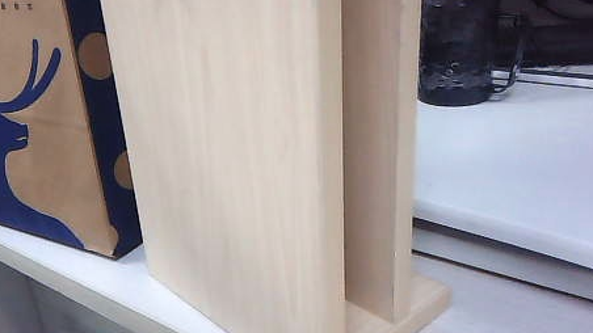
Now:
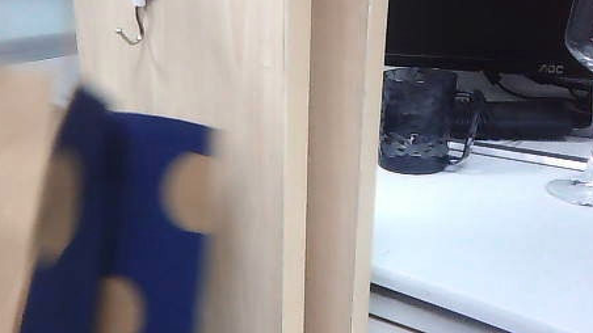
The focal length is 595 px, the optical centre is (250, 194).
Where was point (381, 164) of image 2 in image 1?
[420, 97]
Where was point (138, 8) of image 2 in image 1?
out of view
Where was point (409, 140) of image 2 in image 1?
[451, 70]
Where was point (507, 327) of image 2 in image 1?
[560, 255]
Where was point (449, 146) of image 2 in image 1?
[493, 75]
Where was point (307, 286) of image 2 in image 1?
[346, 220]
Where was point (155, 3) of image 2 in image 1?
out of view
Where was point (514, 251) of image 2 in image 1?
[567, 177]
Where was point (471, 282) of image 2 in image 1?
[520, 211]
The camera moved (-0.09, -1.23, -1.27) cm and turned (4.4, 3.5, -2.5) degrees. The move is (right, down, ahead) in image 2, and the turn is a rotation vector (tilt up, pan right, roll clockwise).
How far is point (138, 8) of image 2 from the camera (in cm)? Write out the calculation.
In image 1: out of view, so can't triangulate
Depth ≈ 33.9 cm
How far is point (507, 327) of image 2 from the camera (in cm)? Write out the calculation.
In image 1: (560, 255)
Lens distortion: small
With the camera's turn undone = (560, 255) rotated by (-4.4, -3.5, 2.5) degrees = (515, 312)
Disparity in y = 312 - 327 = -15 px
Pixels from centre = 312 - 194 = 118 px
Depth = (focal length × move down - pixels from centre × move ahead) / disparity = (595 × (-1.23) - 118 × (-1.27)) / (-15) = (-731.85 - (-149.86)) / (-15) = -581.99 / (-15) = 38.8 cm
